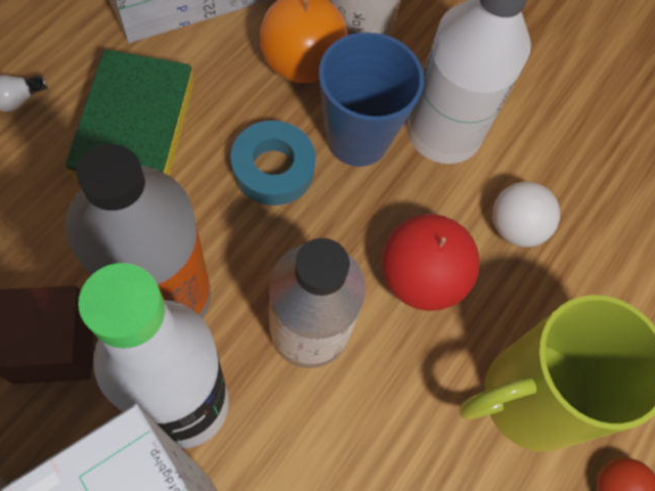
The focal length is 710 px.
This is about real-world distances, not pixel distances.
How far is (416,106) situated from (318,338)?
0.22 metres

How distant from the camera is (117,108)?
0.54 metres

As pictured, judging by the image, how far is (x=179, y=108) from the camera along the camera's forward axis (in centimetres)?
54.7

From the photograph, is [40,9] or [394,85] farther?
[40,9]

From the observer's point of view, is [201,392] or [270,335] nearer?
[201,392]

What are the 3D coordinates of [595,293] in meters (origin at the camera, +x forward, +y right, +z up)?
(0.542, 0.208, -0.037)

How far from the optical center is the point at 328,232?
21.42 inches

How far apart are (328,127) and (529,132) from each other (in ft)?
0.59

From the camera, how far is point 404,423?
1.618ft

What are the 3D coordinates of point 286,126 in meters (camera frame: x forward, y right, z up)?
(0.555, -0.032, 0.094)

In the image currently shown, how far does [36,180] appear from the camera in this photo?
542 mm

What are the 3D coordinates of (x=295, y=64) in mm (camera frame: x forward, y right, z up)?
(550, -25, 141)

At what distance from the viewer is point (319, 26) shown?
54.0 cm

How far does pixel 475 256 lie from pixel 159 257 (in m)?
0.22

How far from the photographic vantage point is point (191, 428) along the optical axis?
41.0 centimetres

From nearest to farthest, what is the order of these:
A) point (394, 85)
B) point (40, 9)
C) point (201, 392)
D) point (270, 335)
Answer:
point (201, 392) → point (270, 335) → point (394, 85) → point (40, 9)

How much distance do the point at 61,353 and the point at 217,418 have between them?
0.343 feet

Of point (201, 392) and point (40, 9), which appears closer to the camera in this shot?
point (201, 392)

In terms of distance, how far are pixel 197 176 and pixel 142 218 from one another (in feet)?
0.64

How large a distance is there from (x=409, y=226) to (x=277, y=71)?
177mm

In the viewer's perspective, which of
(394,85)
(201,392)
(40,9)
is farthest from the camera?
(40,9)

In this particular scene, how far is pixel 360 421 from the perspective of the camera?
49.1cm

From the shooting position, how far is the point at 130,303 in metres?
0.27
